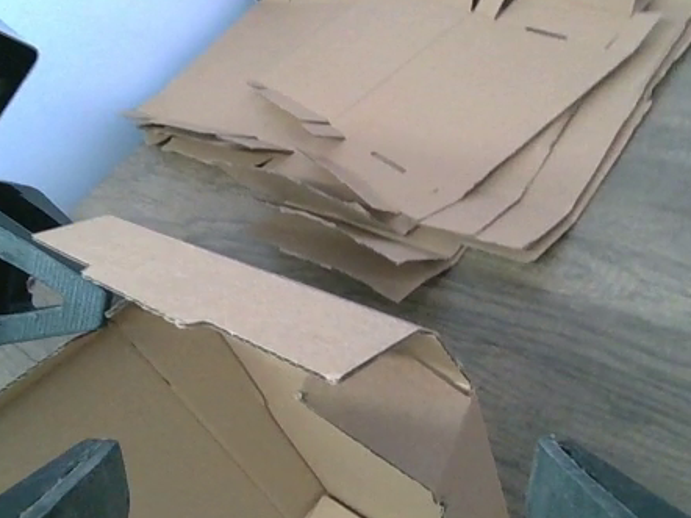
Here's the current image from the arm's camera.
> i need the depth for the flat sheets at (477, 68)
A rough figure will do. Reply in plain English.
Looks like 57 cm.
> The surface at (476, 293) is how far from the camera? A rough figure will do. Reply in plain English.
42 cm, roughly.
> How distant is the surface at (641, 121) from the flat sheets at (477, 68)? A rough figure will do. Reply in plain English.
I'd say 16 cm.
> Which one's nearer, the surface at (105, 517) or the surface at (583, 309)? Reply in plain English.
Closer: the surface at (105, 517)
